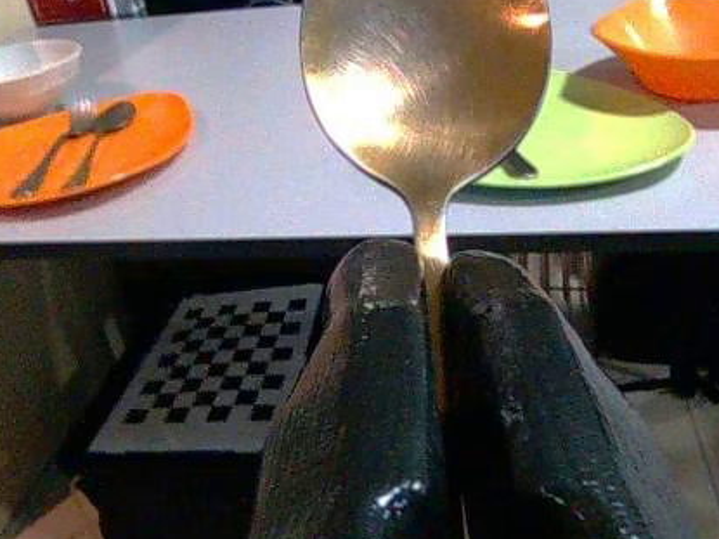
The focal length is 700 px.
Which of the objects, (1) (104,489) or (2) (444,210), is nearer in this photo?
(2) (444,210)

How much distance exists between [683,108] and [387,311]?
1.763 ft

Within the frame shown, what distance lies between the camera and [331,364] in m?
0.070

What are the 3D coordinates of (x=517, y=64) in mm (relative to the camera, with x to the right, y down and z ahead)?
(27, -35, 117)

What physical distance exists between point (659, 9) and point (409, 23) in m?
0.609

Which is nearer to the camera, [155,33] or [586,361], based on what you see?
[586,361]

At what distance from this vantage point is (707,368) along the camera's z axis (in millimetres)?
1143

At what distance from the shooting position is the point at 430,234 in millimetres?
113

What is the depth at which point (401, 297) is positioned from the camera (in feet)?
0.264

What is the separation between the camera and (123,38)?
96.8 cm

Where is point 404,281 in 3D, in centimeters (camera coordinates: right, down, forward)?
(0.5, 0.1, 8.4)

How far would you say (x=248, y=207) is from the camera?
0.486 metres

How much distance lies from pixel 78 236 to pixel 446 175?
0.424 metres

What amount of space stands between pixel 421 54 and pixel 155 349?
106.1 centimetres

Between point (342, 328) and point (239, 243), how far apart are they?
385 millimetres

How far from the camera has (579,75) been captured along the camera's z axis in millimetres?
613

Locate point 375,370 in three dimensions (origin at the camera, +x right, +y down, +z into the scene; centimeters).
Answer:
(0.1, 0.9, 6.7)

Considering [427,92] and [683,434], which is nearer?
[427,92]

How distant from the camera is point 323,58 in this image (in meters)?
0.118

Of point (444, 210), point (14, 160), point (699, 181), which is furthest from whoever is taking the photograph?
point (14, 160)

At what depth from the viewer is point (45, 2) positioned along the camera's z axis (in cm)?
115.2

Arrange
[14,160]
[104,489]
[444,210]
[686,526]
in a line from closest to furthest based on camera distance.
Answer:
[686,526], [444,210], [14,160], [104,489]

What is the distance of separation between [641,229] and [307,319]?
75.3 cm
